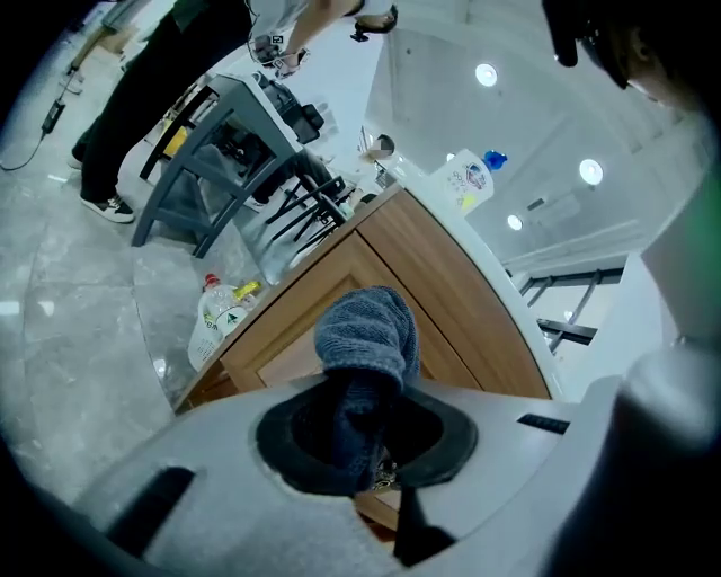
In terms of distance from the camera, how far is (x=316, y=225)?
4.657ft

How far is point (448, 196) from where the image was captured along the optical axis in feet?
0.70

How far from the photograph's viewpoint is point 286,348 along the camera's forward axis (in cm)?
20.0

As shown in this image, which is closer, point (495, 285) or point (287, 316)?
point (495, 285)

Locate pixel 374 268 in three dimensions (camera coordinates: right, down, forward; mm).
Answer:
(15, -18, 179)

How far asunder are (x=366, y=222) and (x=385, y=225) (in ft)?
0.07

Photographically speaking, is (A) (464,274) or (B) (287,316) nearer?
(A) (464,274)

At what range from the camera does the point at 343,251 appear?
0.18m

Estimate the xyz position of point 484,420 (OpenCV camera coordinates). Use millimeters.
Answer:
(44, 48, 42)

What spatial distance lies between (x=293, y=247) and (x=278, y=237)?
0.24 m

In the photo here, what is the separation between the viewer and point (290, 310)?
19.3 cm

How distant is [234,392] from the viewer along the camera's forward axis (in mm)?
382

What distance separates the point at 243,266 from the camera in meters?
0.67

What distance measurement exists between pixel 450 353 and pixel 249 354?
252 mm

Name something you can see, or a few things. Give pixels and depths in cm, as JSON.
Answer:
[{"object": "soap bottle", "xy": [468, 182], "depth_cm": 20.9}]

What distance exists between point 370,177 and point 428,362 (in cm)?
154.3

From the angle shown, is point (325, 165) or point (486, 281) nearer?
point (486, 281)

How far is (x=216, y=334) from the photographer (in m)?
0.36
